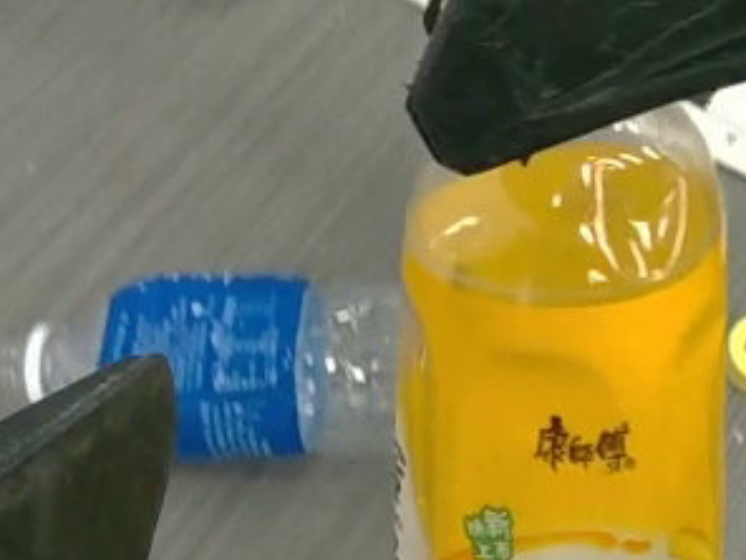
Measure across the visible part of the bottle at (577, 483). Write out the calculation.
Actual size ≈ 4.9 cm
Opposite edges: (398, 492), (722, 476)
Size in pixels = √((722 - 398)² + (492 - 476)²) = 324 px
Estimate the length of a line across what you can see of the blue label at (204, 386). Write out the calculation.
Actual size ≈ 6.3 cm
Opposite edges: (204, 276), (204, 457)
Size in pixels = 457 - 276 = 181 px
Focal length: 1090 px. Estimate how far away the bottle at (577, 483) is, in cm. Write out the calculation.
Distance from the camera = focal length · actual size / size in pixels = 1090 · 4.9 / 324 = 16.5 cm
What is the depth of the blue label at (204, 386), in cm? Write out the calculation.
Distance from the camera = focal length · actual size / size in pixels = 1090 · 6.3 / 181 = 37.9 cm
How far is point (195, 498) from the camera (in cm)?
40.2
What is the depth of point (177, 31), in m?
0.503
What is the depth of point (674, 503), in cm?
15.3
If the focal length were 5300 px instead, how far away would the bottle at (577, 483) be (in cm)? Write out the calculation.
Distance from the camera = focal length · actual size / size in pixels = 5300 · 4.9 / 324 = 80.2 cm
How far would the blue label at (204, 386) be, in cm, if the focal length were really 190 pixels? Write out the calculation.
Distance from the camera = focal length · actual size / size in pixels = 190 · 6.3 / 181 = 6.6 cm
